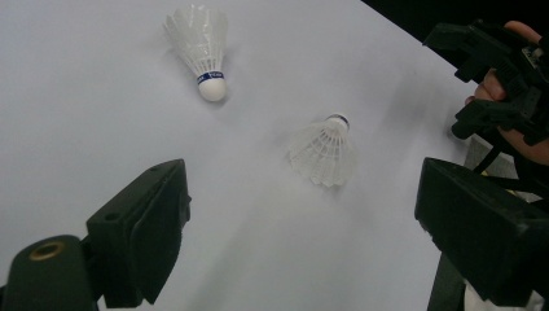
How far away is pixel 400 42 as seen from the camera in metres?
0.438

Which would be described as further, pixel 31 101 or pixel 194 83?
pixel 194 83

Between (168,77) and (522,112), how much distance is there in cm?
31.6

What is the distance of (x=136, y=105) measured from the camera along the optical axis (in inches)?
9.79

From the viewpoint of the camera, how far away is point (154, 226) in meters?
0.072

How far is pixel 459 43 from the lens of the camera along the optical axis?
0.293 meters

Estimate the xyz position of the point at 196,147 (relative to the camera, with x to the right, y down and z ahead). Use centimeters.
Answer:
(-7.0, -0.8, 24.9)

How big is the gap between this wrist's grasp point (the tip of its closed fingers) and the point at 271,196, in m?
0.141

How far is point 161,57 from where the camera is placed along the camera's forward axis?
0.281m

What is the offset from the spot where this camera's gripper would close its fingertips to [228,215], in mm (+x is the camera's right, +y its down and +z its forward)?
(-48, 42, 117)

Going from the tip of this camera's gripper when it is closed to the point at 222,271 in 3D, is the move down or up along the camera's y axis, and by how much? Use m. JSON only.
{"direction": "down", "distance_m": 0.079}

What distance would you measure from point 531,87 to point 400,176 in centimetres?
13.9

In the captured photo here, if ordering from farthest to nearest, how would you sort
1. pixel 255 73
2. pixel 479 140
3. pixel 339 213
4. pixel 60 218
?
1. pixel 479 140
2. pixel 255 73
3. pixel 339 213
4. pixel 60 218

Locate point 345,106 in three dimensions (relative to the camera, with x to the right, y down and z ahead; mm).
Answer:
(83, -58, 334)

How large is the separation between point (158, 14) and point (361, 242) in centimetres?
31.7

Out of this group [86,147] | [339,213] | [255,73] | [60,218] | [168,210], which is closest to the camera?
[168,210]

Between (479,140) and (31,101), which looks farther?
(479,140)

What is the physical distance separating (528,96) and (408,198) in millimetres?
138

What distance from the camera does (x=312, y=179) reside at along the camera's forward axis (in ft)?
0.897

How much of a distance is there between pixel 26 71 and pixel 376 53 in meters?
0.398

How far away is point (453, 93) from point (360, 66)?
0.160 meters

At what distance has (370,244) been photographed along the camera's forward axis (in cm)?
26.0

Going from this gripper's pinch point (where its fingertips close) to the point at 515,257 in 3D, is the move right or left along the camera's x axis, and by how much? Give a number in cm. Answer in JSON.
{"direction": "right", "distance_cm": 4.1}

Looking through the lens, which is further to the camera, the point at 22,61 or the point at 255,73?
the point at 255,73

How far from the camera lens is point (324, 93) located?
332mm

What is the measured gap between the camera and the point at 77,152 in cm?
21.5

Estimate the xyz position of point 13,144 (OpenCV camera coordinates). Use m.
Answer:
(-0.191, -0.008, 0.203)
